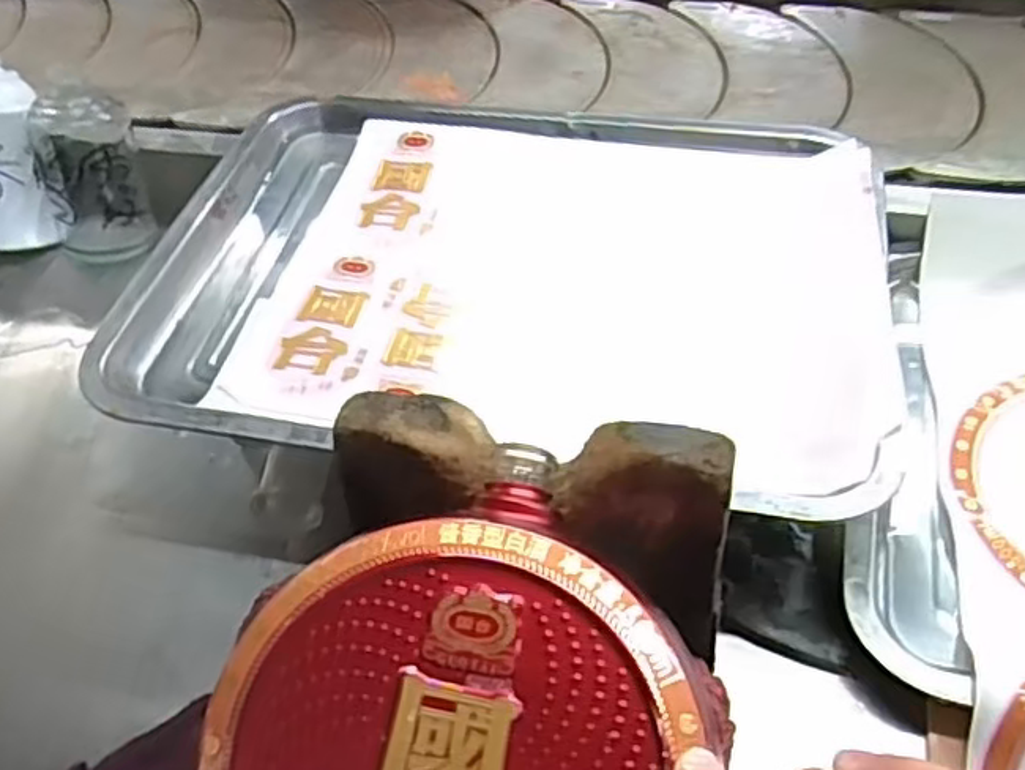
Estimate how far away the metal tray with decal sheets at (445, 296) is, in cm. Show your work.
Opposite edges: (97, 327), (909, 449)
Physical size: about 40.2 cm
Apparent size = sqrt((909 - 97)^2 + (449 - 327)^2) = 821 px
Focal length: about 910 px
Distance from the camera = focal length * physical size / apparent size = 910 * 40.2 / 821 = 44.6 cm
